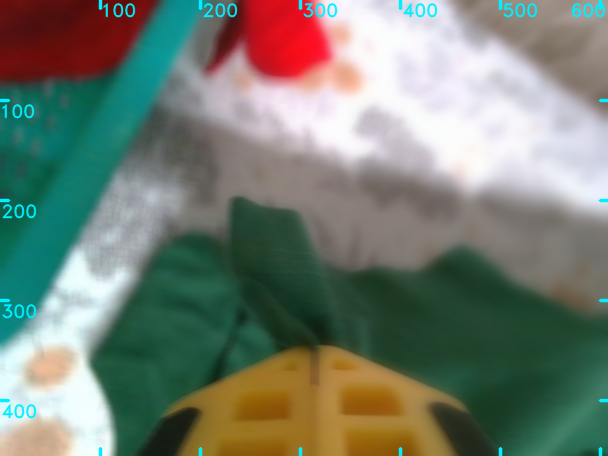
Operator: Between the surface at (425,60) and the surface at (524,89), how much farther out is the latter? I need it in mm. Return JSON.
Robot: {"answer_mm": 73}
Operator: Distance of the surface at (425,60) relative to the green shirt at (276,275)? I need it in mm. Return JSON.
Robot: {"answer_mm": 331}
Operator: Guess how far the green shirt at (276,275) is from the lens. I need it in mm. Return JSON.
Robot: {"answer_mm": 95}
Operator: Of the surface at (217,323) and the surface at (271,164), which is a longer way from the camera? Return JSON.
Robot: {"answer": "surface at (271,164)"}
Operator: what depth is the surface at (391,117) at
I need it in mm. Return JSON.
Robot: {"answer_mm": 320}
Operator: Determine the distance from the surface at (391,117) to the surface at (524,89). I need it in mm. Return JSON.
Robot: {"answer_mm": 216}
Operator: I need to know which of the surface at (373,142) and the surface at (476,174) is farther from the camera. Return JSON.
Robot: {"answer": "surface at (476,174)"}
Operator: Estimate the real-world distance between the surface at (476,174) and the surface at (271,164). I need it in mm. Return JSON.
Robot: {"answer_mm": 217}
